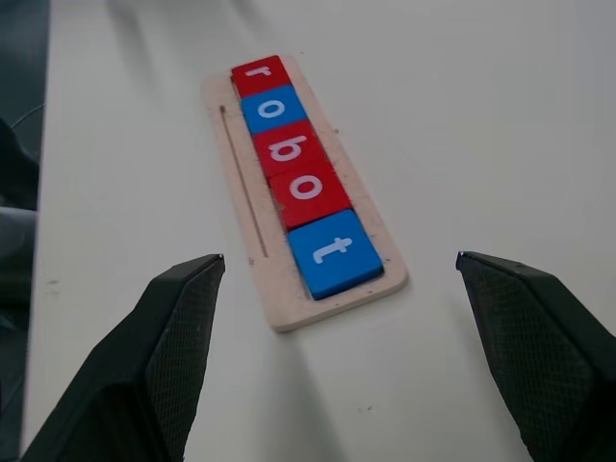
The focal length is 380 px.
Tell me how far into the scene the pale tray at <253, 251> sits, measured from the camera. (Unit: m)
Roughly 0.164m.
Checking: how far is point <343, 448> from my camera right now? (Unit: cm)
It's roughly 12.6cm from the lens.
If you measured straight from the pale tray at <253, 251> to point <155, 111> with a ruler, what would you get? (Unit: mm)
Best guess: 116mm.
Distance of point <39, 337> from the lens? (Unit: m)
The depth is 0.161m.
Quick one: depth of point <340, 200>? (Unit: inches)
Somewhere near 6.6in.
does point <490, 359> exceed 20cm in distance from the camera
no
